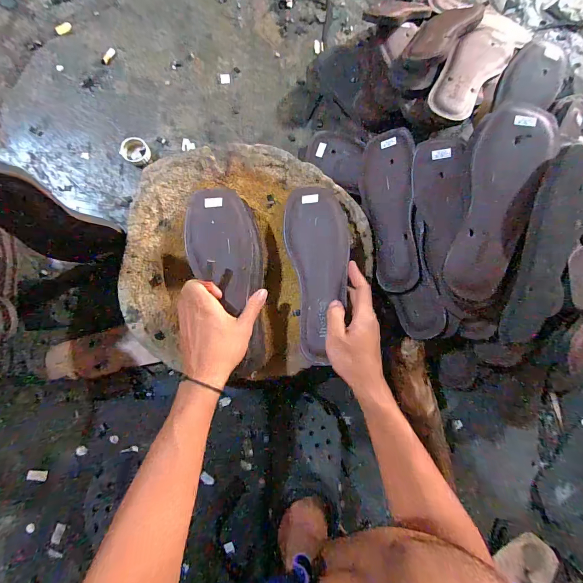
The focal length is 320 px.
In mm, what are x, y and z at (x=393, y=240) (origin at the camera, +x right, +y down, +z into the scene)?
(157, -82, 476)

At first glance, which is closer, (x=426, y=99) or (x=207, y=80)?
(x=426, y=99)

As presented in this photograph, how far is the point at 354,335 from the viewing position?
1.259 feet

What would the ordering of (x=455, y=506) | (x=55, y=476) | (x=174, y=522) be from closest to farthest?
(x=174, y=522) < (x=455, y=506) < (x=55, y=476)

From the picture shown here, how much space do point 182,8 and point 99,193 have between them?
374 mm

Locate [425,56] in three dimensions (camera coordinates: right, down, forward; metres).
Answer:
(0.200, -0.352, 0.436)

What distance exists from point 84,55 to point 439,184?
2.077 feet

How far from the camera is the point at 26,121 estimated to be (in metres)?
0.503

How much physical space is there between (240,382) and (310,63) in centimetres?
58.2

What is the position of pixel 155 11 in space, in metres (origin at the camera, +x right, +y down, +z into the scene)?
(-0.245, -0.508, 0.532)

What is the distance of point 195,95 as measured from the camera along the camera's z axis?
540 mm

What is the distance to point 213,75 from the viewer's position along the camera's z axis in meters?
0.547

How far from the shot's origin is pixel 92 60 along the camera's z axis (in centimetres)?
52.5

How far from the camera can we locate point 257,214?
48.2cm

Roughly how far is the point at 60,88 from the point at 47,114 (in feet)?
0.172

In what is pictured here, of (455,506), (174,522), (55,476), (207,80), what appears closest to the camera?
(174,522)

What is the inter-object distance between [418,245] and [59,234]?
54.8 centimetres

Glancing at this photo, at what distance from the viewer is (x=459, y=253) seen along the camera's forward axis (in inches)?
16.94

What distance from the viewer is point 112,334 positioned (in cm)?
52.6

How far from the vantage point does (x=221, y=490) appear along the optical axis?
20.17 inches

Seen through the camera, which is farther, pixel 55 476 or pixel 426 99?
pixel 55 476

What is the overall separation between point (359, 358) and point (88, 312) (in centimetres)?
42.8
